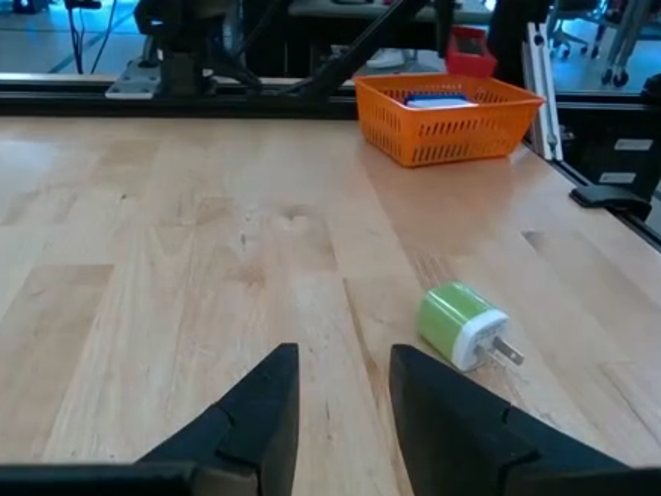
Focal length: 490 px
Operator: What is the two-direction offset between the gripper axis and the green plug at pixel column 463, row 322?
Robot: right by 0.066 m, then down by 0.042 m
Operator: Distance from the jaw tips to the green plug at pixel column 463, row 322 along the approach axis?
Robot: approximately 0.108 m
